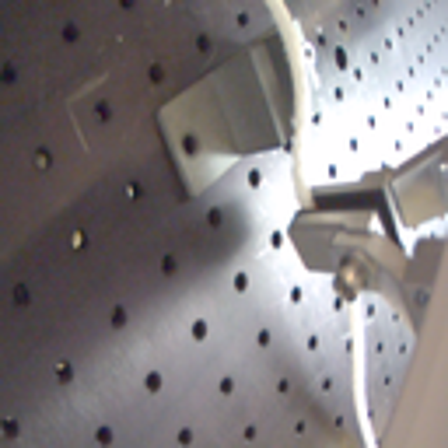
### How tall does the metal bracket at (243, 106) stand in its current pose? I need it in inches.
1.1 in

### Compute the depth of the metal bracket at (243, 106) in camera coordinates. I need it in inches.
5.4 in

